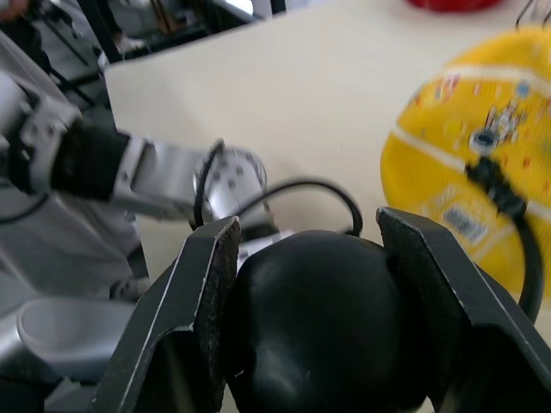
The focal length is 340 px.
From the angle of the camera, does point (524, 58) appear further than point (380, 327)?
Yes

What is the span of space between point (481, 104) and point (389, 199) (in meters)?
0.083

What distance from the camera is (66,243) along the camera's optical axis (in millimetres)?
825

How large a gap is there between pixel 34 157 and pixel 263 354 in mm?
234

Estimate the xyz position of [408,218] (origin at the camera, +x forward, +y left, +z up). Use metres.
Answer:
(0.083, -0.033, -0.004)

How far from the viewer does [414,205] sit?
0.237m

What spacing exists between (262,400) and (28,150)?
0.240 meters

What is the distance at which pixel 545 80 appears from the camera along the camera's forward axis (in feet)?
0.598

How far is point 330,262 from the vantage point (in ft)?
0.258

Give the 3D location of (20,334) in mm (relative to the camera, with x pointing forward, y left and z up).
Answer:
(361, 275, -141)

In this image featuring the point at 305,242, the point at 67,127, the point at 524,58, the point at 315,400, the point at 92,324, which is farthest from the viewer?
the point at 92,324

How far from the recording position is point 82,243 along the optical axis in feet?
2.775

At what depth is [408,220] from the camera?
82mm

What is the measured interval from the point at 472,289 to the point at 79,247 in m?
0.955

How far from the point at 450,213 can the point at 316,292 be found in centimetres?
18.4

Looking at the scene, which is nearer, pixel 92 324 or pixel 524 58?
pixel 524 58

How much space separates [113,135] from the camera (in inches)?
9.78

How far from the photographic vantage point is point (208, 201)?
0.249 metres

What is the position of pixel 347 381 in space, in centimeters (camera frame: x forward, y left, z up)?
(6.3, -1.4, -3.4)

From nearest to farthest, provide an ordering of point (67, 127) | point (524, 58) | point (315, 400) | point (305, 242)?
point (315, 400)
point (305, 242)
point (524, 58)
point (67, 127)

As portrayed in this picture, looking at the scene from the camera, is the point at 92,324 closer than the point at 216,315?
No

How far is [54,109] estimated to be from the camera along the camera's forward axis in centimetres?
23.7

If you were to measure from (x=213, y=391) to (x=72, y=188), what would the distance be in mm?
233
